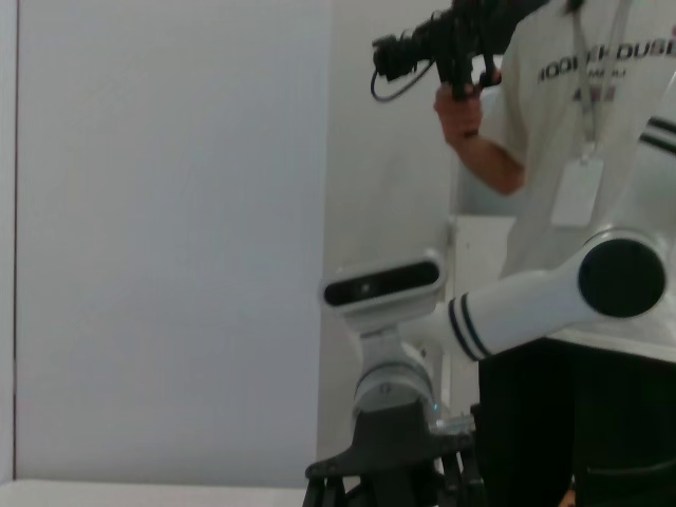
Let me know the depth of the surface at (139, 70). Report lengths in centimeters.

81.5

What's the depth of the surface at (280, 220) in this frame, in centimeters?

84.5

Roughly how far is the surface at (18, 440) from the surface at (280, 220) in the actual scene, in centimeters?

42.4

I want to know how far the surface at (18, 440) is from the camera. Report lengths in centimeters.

80.1

